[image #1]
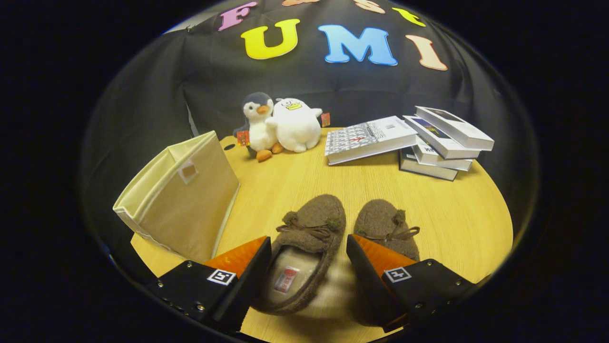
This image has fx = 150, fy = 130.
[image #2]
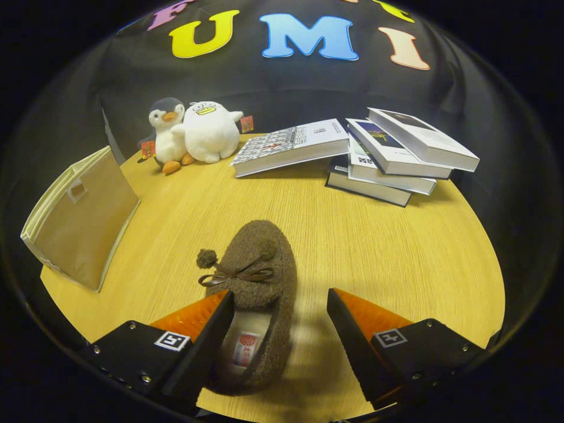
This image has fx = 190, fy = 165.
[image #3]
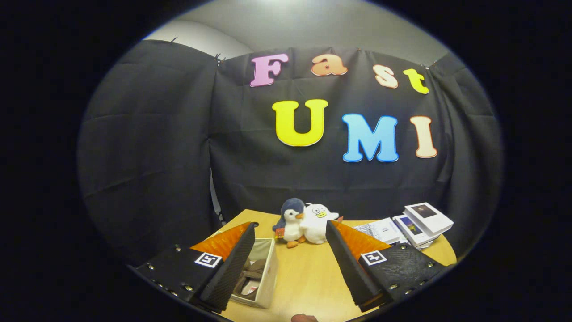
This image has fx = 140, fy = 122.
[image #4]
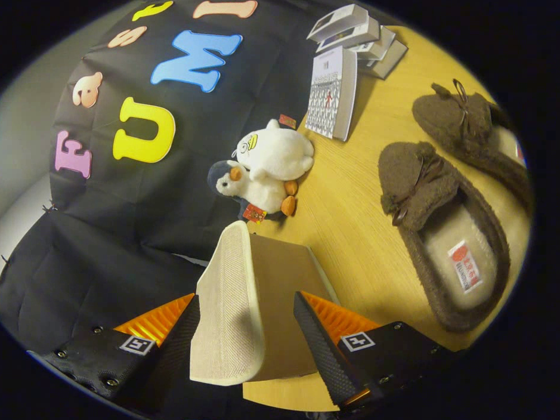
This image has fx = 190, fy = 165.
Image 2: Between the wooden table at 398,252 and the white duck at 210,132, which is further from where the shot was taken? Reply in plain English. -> I think the white duck.
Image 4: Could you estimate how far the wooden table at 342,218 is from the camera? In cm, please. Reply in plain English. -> That's 34 centimeters.
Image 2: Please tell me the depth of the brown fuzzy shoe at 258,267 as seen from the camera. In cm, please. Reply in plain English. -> 18 centimeters, roughly.
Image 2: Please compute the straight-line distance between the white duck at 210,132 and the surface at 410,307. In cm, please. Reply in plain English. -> Estimated: 54 centimeters.
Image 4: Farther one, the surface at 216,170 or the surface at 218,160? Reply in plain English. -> It would be the surface at 218,160.
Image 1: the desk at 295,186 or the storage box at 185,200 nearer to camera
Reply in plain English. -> That's the storage box.
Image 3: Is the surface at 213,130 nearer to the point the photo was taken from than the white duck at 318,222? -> nope
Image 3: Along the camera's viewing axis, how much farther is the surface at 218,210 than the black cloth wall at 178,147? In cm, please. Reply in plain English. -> That's about 30 centimeters.
